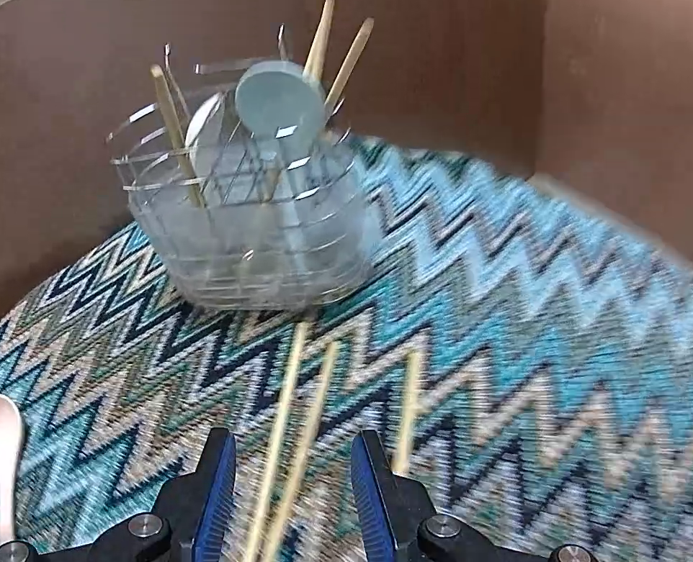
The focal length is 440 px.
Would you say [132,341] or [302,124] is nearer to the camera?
[302,124]

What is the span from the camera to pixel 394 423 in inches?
8.96

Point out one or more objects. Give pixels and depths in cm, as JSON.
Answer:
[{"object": "holder", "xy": [253, 242], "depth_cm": 26.1}]

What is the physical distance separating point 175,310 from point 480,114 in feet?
2.220

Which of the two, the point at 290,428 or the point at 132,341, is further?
the point at 132,341

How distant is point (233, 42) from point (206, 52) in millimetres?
32

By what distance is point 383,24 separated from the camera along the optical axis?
522 mm

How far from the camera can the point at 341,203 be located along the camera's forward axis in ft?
0.877

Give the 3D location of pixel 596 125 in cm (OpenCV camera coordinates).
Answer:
(54.7, -34.7, 81.6)

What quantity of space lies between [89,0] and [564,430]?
48.0 cm

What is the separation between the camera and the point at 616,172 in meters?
0.839

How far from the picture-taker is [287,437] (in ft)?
0.747

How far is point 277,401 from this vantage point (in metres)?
0.244

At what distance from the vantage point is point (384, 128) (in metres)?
0.621

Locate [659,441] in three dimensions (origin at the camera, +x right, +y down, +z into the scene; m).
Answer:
(0.181, 0.082, 0.193)

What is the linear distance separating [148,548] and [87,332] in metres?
0.292

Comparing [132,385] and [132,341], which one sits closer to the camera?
[132,385]

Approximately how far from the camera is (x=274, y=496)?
20.3 cm
